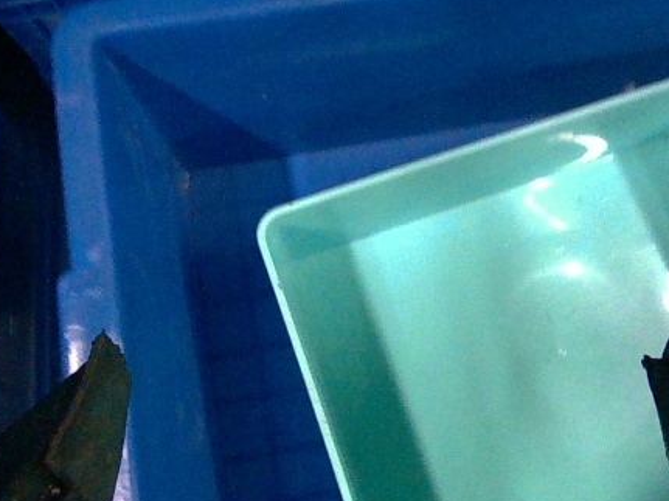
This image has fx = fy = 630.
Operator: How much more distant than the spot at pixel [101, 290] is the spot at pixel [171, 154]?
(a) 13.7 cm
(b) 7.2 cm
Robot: (a) 13.7 cm
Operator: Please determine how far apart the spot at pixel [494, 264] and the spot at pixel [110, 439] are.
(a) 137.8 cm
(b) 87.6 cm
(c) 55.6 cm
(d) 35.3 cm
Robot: (d) 35.3 cm
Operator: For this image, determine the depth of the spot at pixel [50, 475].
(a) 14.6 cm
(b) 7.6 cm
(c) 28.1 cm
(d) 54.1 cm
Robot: (b) 7.6 cm
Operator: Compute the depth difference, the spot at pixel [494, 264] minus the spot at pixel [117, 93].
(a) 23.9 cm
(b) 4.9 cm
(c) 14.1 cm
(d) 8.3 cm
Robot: (c) 14.1 cm
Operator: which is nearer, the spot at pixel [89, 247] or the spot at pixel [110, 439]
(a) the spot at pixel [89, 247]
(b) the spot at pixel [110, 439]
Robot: (b) the spot at pixel [110, 439]
